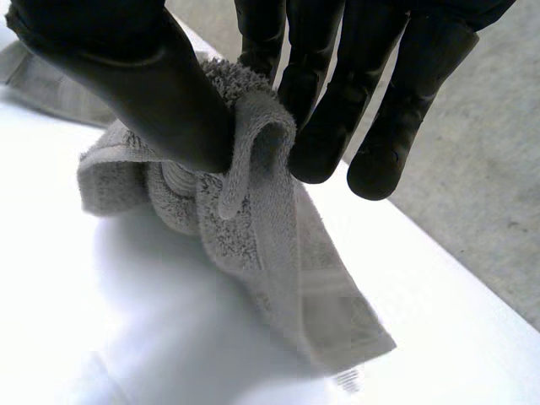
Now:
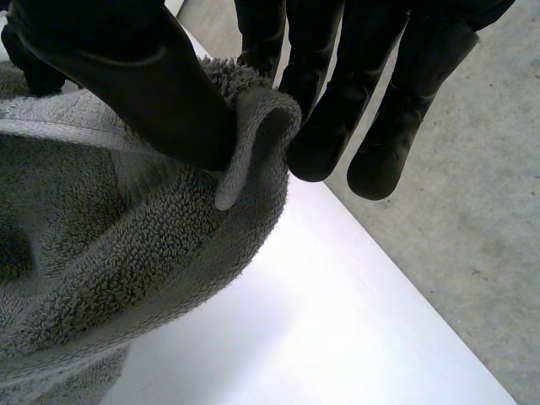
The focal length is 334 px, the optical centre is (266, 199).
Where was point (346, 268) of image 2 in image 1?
[362, 242]
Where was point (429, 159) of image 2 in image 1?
[445, 102]
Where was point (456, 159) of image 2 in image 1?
[478, 97]
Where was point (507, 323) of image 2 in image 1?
out of view
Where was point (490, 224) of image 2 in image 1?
[526, 168]
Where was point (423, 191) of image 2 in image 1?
[441, 140]
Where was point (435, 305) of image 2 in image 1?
[468, 265]
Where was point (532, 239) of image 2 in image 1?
out of view
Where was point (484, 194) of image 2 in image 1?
[516, 133]
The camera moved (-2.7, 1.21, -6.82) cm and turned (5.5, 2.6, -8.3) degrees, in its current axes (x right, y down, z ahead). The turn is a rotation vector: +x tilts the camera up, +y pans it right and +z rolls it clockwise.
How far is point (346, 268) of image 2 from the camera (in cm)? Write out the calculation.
In image 1: (362, 242)
Lens distortion: small
Without the rotation = (362, 242) rotated by (-5.5, -2.6, 8.3) degrees = (338, 287)
Disparity in y = 287 − 268 = 19 px
Pixels from centre = 287 − 199 = 88 px
Depth = (focal length × move down − pixels from centre × move ahead) / disparity = (334 × 1.21 − 88 × (-6.82)) / 19 = (404.14 − (-600.16)) / 19 = 1004.3 / 19 = 52.9 cm
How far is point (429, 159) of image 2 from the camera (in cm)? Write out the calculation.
In image 1: (445, 102)
Lens distortion: small
Without the rotation = (445, 102) rotated by (-5.5, -2.6, 8.3) degrees = (432, 162)
Disparity in x = 432 − 429 = 3 px, too small to triangulate
Depth by eye ≈ 62.9 cm
